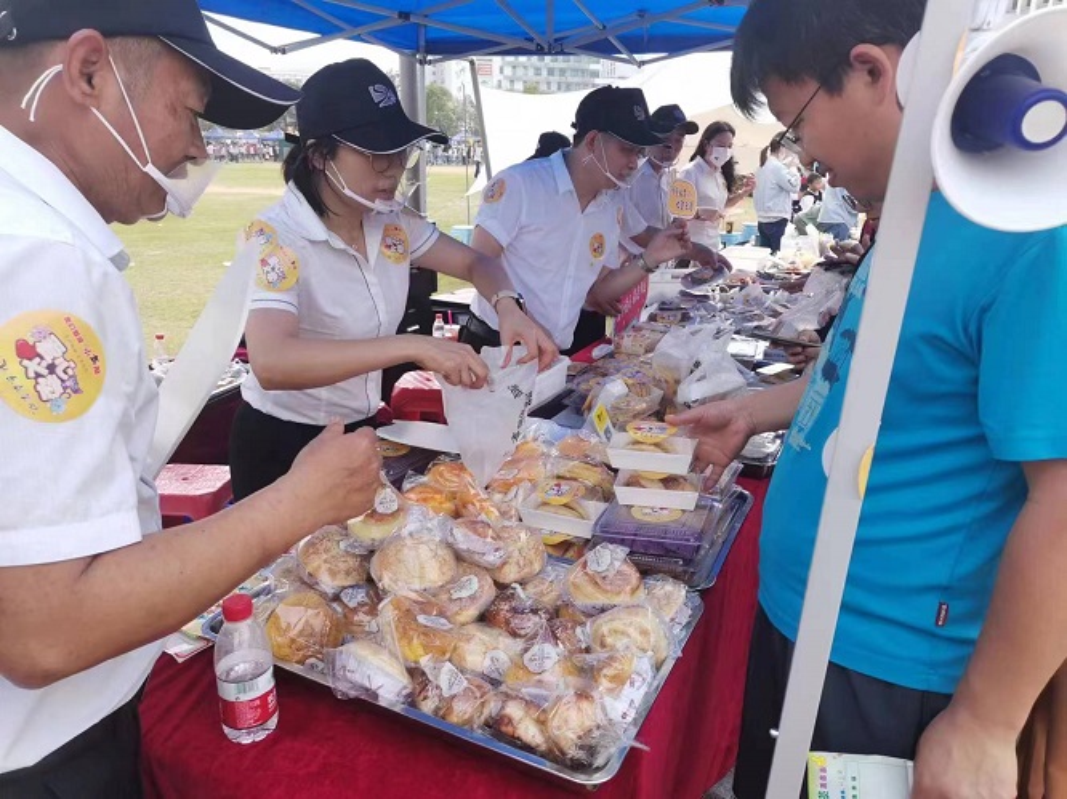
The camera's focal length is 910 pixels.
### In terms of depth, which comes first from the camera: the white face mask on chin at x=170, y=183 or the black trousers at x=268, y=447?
the white face mask on chin

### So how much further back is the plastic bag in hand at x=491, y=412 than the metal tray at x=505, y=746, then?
0.48 m

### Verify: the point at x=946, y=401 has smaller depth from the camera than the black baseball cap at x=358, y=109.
yes

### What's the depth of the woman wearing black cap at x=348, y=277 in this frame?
1.62 m

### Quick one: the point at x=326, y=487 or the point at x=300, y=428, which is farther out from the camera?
the point at x=300, y=428

